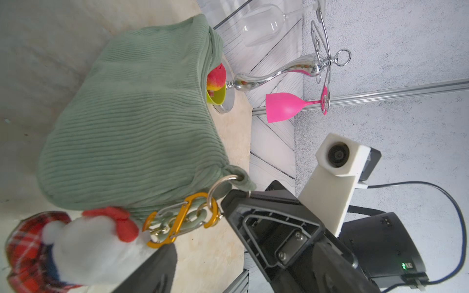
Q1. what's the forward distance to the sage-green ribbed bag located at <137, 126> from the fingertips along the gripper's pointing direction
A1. Around 7.3 centimeters to go.

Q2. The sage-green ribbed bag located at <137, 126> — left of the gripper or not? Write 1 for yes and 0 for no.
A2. 1

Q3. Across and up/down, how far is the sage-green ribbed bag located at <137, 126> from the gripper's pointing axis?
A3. The gripper should go 8.8 centimeters left and 4.5 centimeters up.

